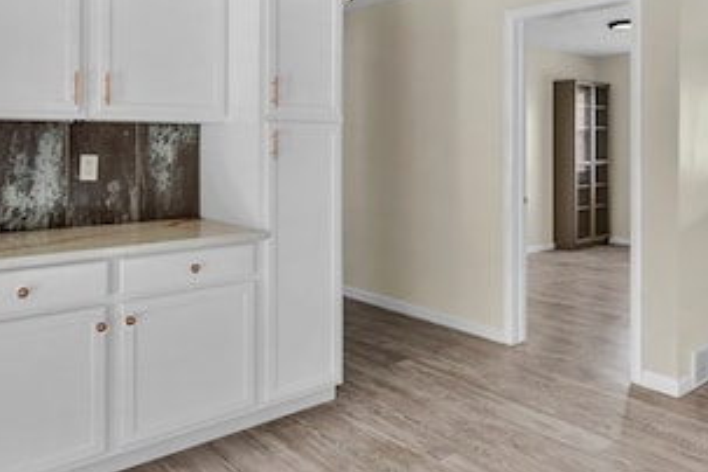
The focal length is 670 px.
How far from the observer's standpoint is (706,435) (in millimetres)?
3065

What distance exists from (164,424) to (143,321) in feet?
1.48

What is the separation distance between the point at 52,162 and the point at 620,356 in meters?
3.33

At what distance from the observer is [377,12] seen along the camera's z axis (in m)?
5.14

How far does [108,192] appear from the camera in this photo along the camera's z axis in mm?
3397

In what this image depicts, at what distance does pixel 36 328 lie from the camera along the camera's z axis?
2.63 m

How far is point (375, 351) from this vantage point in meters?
4.37

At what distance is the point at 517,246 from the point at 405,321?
43.1 inches

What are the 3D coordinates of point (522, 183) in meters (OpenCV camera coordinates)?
(1.12, -0.36, 4.34)

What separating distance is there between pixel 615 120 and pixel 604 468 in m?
6.35

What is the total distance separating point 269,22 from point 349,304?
9.68 ft

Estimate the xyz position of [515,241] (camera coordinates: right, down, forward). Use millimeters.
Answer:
(1074, 25, 4397)

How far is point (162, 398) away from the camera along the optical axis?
9.76ft

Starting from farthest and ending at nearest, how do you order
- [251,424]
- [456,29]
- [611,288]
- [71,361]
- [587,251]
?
[587,251]
[611,288]
[456,29]
[251,424]
[71,361]

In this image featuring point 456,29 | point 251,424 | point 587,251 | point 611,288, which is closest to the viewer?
point 251,424

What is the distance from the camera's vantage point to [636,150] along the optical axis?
357 centimetres

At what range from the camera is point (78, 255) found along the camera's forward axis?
2681 millimetres

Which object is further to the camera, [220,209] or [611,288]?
[611,288]

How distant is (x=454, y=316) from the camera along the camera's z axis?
15.8 ft

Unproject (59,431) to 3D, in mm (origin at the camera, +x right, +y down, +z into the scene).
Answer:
(-1081, 705, 2731)

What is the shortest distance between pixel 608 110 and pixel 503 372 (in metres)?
5.42

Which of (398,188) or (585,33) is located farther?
(585,33)

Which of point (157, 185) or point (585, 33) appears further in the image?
point (585, 33)
